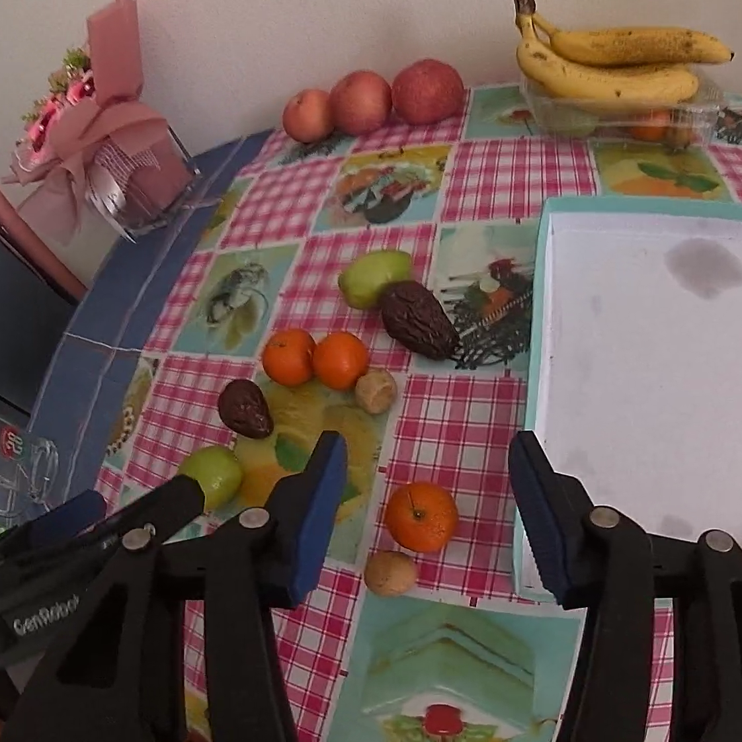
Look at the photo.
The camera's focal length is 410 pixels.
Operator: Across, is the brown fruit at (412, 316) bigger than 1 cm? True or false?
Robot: True.
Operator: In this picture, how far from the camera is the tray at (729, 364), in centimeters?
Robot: 18.6 cm.
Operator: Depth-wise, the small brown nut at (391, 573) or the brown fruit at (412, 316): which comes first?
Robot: The small brown nut.
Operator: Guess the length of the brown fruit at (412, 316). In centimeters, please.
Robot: 5.4 cm.
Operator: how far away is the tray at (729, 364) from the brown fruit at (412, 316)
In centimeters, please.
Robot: 19.2 cm.
